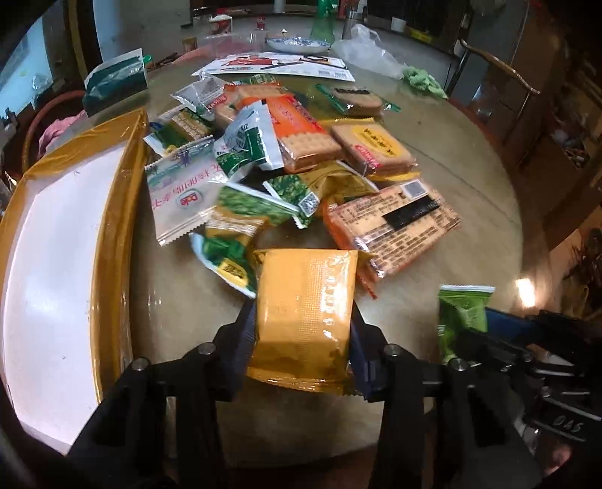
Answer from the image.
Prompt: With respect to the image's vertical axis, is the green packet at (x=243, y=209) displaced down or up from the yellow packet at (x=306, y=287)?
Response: Up.

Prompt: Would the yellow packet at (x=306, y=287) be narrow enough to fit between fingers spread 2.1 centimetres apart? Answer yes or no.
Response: No.

